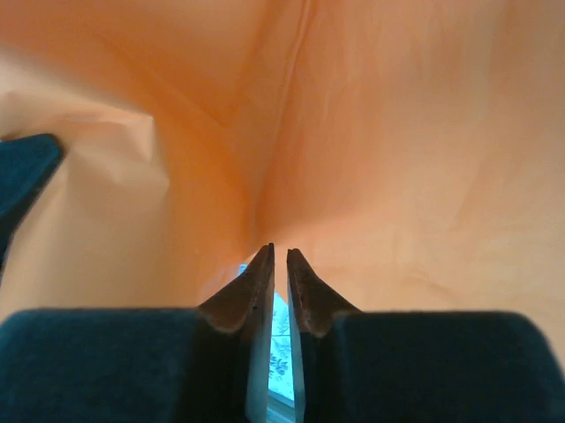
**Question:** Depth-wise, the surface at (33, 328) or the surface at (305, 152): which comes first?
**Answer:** the surface at (33, 328)

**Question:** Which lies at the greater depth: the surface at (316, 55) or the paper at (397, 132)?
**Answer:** the surface at (316, 55)

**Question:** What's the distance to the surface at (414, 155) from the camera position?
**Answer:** 22.4 centimeters

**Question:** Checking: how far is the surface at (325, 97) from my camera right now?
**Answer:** 27.6 centimeters

